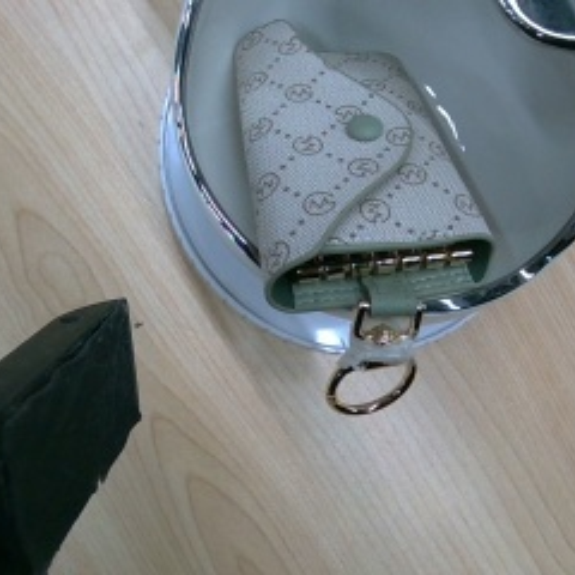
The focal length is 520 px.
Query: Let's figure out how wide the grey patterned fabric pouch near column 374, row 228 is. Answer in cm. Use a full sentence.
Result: Width-wise, the grey patterned fabric pouch near column 374, row 228 comes in at 5.9 cm.
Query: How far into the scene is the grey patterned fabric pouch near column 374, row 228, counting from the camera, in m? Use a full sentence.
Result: Along the camera's viewing axis, the grey patterned fabric pouch near column 374, row 228 is 0.135 m out.
